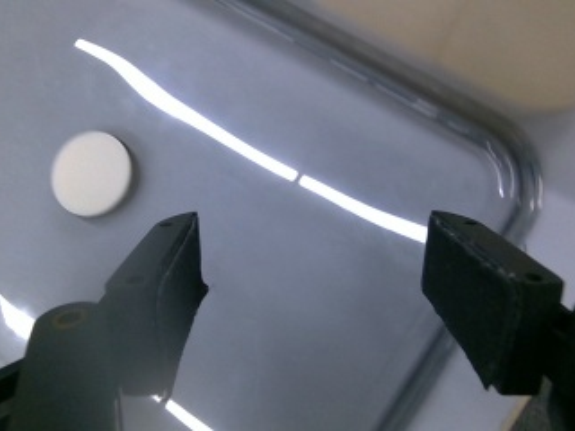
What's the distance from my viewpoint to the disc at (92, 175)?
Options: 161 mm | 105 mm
161 mm
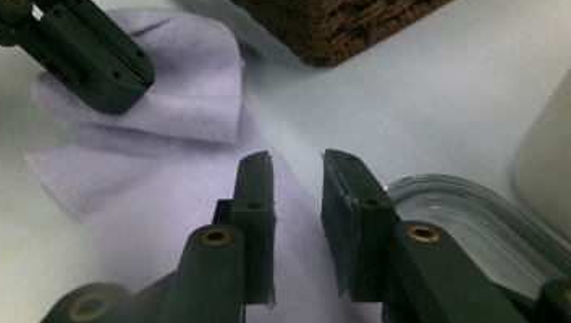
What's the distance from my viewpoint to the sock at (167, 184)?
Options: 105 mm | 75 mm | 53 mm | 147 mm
147 mm
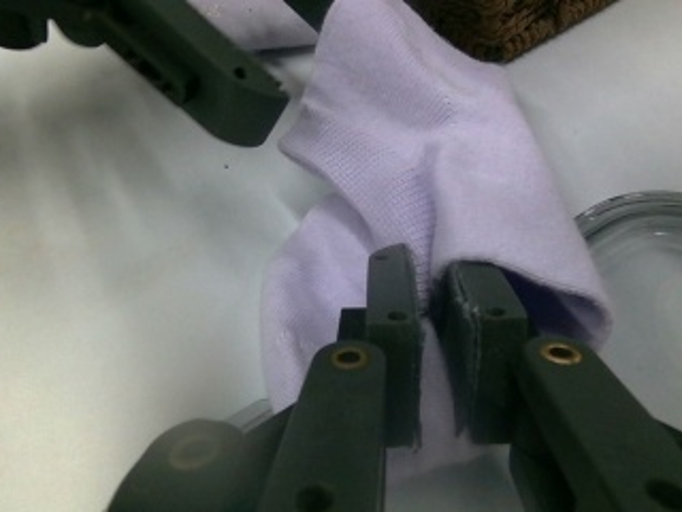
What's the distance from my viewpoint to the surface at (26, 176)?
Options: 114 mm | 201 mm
201 mm
